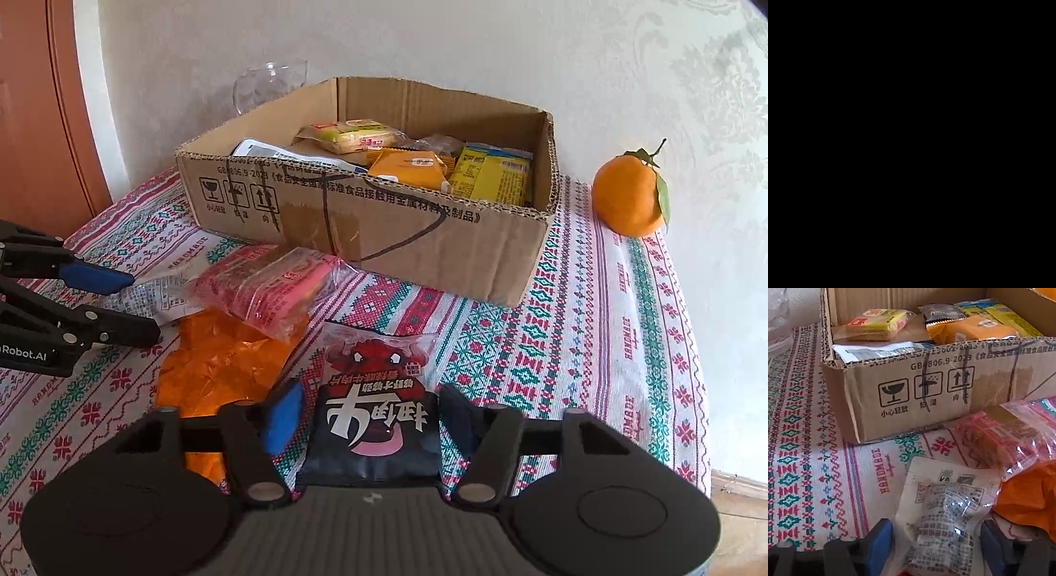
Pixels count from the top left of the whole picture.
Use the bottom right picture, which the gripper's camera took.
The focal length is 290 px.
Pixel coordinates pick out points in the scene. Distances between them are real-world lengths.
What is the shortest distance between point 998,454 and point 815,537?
12.3cm

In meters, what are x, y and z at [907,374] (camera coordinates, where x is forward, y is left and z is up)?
(0.189, 0.003, 0.037)

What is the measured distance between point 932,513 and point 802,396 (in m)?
0.20

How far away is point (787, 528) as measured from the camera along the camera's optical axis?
0.559 feet

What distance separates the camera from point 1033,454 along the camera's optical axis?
166 mm

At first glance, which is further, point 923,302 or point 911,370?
point 923,302

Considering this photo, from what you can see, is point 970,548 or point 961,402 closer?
point 970,548

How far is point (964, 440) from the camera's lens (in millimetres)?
209

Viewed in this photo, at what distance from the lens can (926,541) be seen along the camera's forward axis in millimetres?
131

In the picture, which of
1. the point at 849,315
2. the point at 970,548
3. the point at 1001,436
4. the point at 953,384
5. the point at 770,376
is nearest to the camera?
the point at 970,548

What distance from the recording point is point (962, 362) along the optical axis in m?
0.20

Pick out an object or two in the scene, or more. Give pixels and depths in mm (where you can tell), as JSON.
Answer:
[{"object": "patterned tablecloth", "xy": [784, 448], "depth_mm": 222}, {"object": "orange wrapper", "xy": [1055, 503], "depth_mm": 154}, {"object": "cardboard box", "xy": [941, 389], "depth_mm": 206}, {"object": "clear printed snack packet", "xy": [941, 511]}, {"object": "pink snack bag", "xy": [1020, 436], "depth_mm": 177}]

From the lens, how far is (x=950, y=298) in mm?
413

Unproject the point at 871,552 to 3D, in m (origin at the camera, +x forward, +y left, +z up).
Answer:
(0.098, 0.015, -0.042)

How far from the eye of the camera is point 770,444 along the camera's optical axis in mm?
225

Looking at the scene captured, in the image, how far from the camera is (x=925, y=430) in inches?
9.09

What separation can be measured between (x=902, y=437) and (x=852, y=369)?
0.07 metres
